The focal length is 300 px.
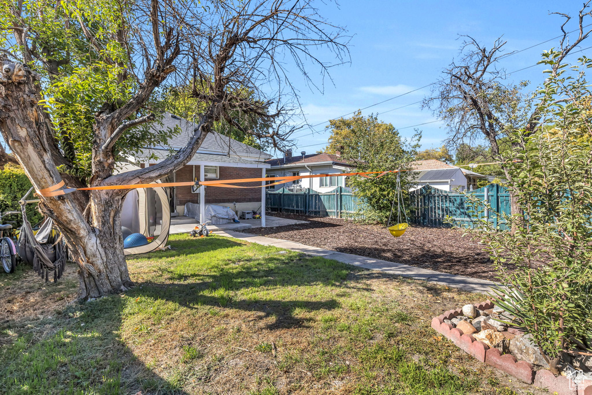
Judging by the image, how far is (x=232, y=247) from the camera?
8258mm

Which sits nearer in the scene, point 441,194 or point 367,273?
point 367,273

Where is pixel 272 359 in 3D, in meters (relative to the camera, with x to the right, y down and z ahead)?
(-0.23, 1.53, 2.86)

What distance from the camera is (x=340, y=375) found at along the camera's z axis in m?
2.62

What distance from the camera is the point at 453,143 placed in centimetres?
1045

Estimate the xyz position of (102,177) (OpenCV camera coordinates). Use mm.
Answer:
(-2948, -308, 4613)

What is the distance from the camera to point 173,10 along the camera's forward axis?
4.70 m

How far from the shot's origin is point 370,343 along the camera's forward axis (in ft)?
10.3

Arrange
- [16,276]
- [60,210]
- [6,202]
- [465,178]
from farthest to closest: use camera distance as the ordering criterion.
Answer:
[465,178]
[6,202]
[16,276]
[60,210]

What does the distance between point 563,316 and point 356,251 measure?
5.77m

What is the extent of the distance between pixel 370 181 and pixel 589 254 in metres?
10.8

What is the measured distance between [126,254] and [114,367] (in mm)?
5369

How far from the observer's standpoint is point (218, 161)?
1221 cm

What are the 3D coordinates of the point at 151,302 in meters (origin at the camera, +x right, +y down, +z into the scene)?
(-2.03, 1.48, 4.28)

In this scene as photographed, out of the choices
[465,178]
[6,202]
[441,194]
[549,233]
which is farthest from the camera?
[465,178]

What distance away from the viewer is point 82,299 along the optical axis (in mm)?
4395

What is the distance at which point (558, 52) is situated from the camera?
2.31 m

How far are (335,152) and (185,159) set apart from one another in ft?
83.3

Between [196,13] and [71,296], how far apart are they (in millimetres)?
4931

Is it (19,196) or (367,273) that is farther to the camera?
(19,196)

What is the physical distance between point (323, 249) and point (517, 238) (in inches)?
236

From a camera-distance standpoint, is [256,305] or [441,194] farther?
[441,194]

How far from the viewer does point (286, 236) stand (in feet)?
34.9
